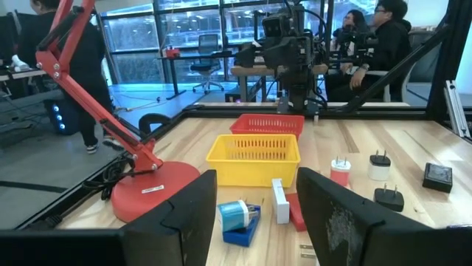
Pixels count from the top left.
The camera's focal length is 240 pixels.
1. Is the black plug-like cube at x=438, y=174 most distant from the left or right edge of the photo?
left
2. In a NumPy image array indexed as img[row, col] with row 0 at the top, is the row index of the red block at x=296, y=217 smaller than that of the black plug-like cube at x=438, y=174?
no
3. Reading this image like a line of Arabic text, which would you reach first, the black plug-like cube at x=438, y=174 or the blue block at x=238, y=236?
the black plug-like cube
